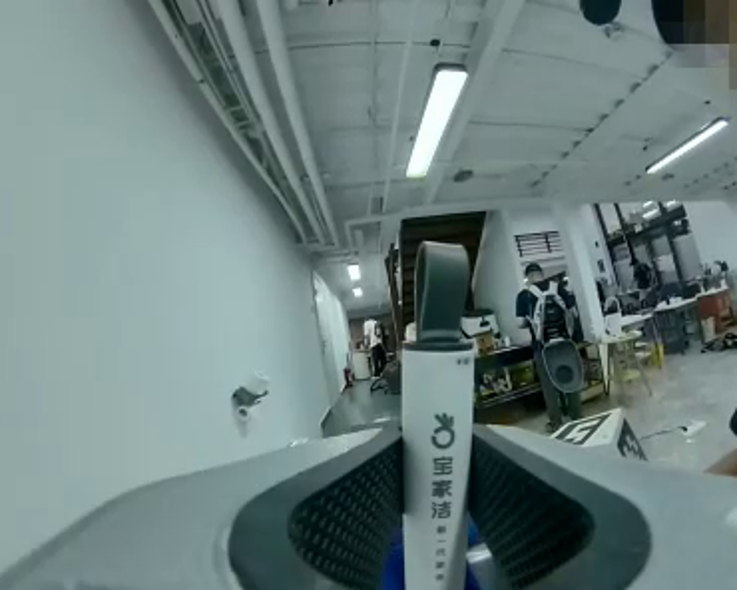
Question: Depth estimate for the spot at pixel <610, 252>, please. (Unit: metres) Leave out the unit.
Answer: 3.925

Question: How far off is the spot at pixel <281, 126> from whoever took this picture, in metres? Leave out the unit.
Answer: 2.040

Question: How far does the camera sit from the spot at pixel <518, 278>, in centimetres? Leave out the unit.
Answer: 367.7

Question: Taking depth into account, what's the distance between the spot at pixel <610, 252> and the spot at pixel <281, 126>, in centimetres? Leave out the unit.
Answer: 502.6

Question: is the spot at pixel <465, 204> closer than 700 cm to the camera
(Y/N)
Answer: Y

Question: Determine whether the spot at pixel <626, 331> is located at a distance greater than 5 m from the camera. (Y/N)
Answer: N

